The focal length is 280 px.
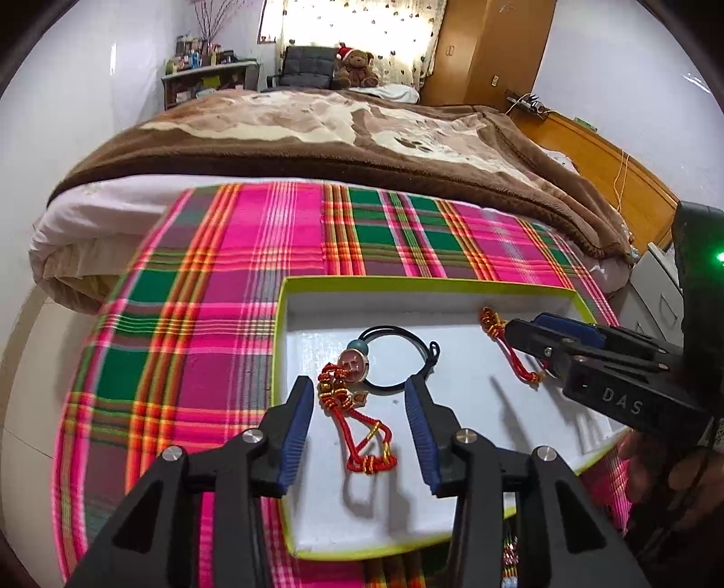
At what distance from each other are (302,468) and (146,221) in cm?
44.3

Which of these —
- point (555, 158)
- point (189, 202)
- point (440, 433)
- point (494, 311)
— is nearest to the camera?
point (440, 433)

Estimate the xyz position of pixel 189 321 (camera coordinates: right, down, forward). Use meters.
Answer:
(-0.117, 0.007, 0.168)

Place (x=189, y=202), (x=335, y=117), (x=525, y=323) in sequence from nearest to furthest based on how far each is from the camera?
1. (x=525, y=323)
2. (x=189, y=202)
3. (x=335, y=117)

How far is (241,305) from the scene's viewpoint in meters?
0.185

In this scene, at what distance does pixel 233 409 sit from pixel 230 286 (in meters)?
0.095

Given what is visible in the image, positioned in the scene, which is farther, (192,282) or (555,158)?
(555,158)

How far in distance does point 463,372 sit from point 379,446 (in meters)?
0.078

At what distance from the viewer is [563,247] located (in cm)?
34.5

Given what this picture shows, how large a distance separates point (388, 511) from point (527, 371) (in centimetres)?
14.8

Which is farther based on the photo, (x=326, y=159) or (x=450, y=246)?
(x=326, y=159)

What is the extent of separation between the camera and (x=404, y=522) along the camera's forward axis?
0.112m

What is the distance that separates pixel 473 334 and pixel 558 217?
1.746 feet

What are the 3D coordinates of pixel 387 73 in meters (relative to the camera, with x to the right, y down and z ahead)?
(0.255, -2.065, 1.755)

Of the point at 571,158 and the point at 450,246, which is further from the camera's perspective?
the point at 571,158

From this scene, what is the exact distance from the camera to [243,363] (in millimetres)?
158

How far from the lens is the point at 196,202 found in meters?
0.258

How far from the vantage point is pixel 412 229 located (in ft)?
0.929

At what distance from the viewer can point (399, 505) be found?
0.118m

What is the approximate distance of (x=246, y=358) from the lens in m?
0.161

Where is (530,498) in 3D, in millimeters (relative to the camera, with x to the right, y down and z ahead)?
(49, 54, 54)

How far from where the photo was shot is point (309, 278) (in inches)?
6.63

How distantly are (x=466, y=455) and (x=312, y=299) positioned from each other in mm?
133
